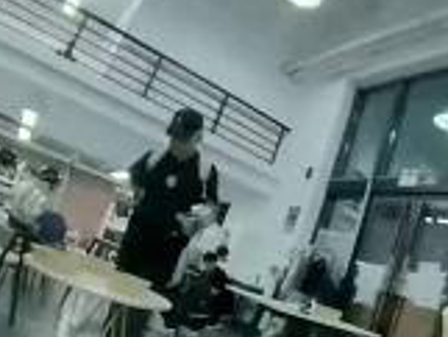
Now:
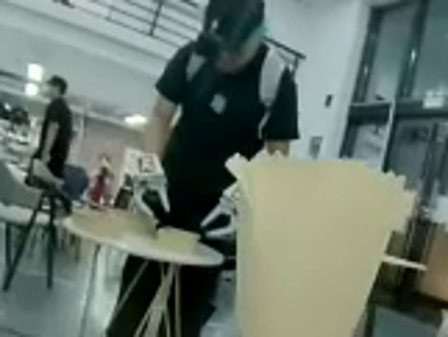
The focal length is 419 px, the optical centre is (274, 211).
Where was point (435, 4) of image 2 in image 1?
[416, 88]
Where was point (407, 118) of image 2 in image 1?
[383, 195]
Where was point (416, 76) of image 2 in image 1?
[393, 155]
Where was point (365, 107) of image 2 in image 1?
[344, 182]
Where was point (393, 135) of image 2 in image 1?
[368, 210]
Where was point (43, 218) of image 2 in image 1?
[13, 257]
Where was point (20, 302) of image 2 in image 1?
out of view
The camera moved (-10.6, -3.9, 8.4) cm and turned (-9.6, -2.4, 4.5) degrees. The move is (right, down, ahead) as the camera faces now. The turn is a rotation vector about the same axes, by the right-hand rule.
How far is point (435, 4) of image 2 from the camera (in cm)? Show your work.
Same point in image 1: (416, 88)
Lens distortion: too large to triangulate
Depth ≈ 539.1 cm
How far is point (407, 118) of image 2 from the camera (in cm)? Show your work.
Same point in image 1: (383, 195)
Lens distortion: too large to triangulate
Depth ≈ 538.7 cm
